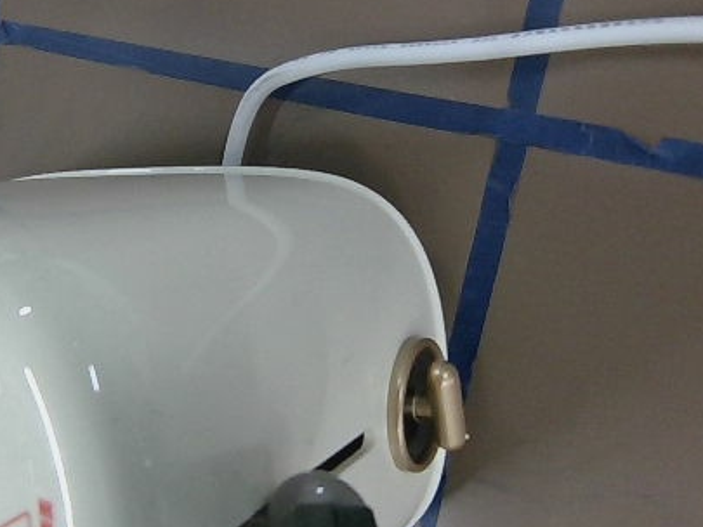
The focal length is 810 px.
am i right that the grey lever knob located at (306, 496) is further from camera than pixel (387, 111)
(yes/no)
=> No
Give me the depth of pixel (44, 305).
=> 14.6 cm
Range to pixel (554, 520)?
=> 27.2 cm
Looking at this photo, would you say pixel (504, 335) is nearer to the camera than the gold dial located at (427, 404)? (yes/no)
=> No
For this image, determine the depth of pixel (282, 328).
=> 18.4 cm
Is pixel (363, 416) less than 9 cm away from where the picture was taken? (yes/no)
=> No
